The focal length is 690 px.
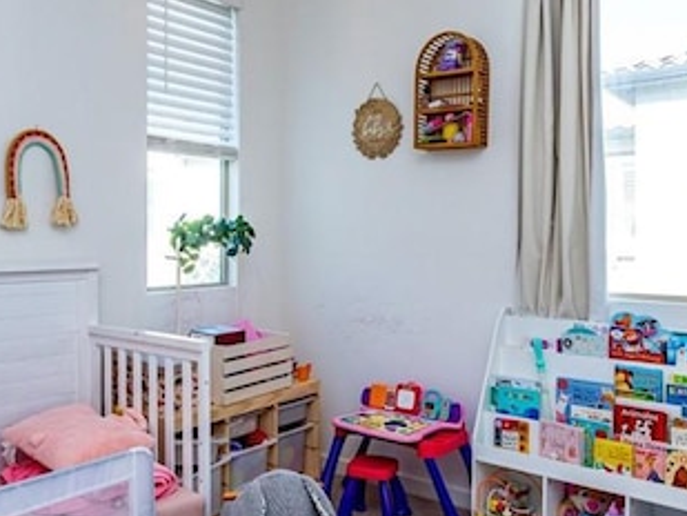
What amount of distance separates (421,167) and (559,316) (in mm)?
953

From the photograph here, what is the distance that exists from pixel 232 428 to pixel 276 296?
1.02 m

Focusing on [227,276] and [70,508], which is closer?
[70,508]

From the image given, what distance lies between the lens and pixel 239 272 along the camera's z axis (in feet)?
11.7

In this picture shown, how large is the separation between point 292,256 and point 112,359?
1.31 meters

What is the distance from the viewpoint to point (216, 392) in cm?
280

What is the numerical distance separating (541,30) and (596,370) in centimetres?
137

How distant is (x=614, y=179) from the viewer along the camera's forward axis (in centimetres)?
282

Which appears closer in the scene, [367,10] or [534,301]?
[534,301]

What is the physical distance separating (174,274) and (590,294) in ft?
6.05

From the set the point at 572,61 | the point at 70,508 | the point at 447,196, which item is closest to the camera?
the point at 70,508

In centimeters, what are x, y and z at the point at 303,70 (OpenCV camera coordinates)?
(-22, -102, 370)

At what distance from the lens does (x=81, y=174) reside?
2.80 m

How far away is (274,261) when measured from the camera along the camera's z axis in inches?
148

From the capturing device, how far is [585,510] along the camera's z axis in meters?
2.61

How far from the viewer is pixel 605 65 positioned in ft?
9.34

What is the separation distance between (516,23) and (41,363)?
94.2 inches

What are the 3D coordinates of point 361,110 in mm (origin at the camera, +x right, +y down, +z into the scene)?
(86, -747, 3448)

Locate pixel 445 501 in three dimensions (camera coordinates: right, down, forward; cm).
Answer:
(40, 96, 276)

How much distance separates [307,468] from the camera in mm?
3227

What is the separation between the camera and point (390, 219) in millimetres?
3381

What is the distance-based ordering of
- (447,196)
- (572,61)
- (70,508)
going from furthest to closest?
(447,196)
(572,61)
(70,508)

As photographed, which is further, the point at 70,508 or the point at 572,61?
the point at 572,61
